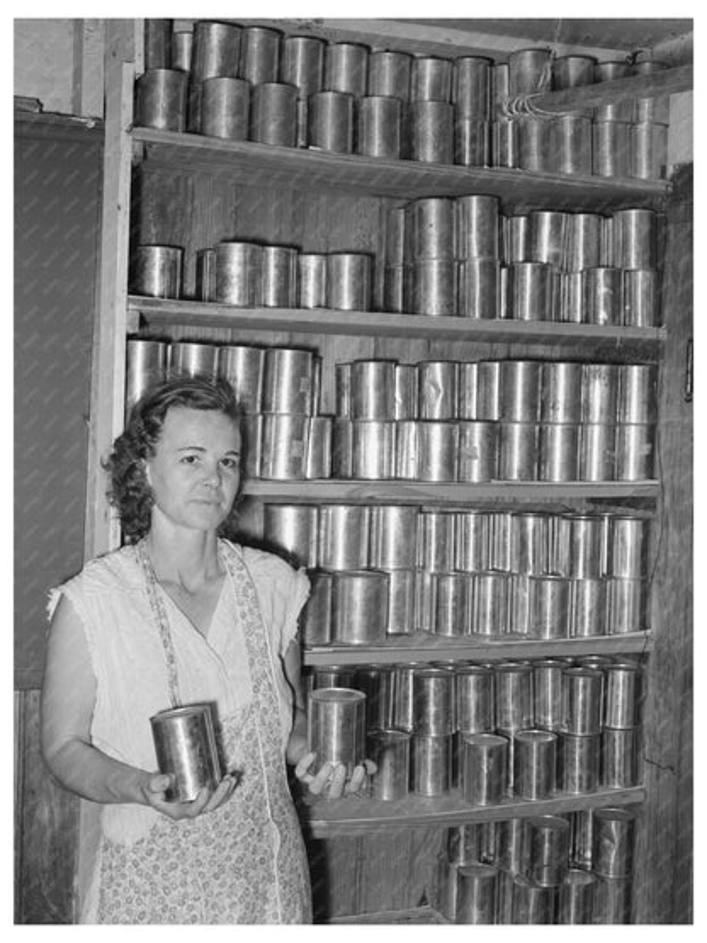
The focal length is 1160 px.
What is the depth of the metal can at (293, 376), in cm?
266.6
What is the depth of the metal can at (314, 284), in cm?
271.3
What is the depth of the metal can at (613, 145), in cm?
294.9
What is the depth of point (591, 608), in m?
2.965
